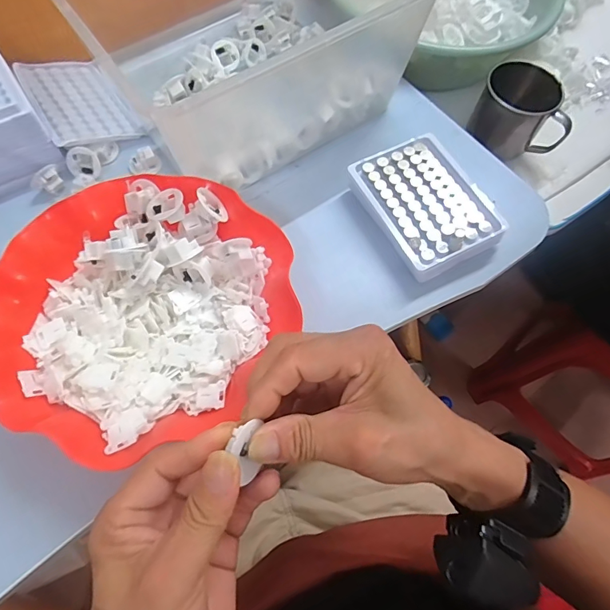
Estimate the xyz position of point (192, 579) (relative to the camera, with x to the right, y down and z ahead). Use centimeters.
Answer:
(-4.9, 12.0, 18.7)

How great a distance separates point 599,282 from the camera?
0.647 metres

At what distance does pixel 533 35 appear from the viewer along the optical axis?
48.7 cm

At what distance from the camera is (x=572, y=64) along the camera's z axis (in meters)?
0.572

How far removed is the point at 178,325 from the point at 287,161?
0.210 metres

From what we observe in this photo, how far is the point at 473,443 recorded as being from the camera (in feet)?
0.764

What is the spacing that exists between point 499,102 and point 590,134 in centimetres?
15.8

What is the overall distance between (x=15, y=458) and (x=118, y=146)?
31.4 cm

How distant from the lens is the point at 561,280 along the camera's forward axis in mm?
721

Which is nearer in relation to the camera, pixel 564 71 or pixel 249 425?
pixel 249 425

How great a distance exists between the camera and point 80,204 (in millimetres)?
358

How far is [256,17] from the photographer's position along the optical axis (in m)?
0.513

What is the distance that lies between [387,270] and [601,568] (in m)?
0.260

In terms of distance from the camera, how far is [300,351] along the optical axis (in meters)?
0.222

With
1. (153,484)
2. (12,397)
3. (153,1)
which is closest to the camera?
(153,484)

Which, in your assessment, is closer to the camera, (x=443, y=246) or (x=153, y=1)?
(x=443, y=246)

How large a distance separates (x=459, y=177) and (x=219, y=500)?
35.0 cm

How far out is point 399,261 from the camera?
39.7 cm

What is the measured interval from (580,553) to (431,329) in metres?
0.831

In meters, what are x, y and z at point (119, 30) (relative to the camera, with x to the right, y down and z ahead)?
(-0.218, -0.323, 0.505)

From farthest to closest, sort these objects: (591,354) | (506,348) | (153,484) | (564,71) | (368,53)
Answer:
(506,348) > (591,354) > (564,71) > (368,53) > (153,484)

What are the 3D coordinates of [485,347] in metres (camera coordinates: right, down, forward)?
(0.515, 0.120, 1.223)

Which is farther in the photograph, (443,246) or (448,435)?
(443,246)
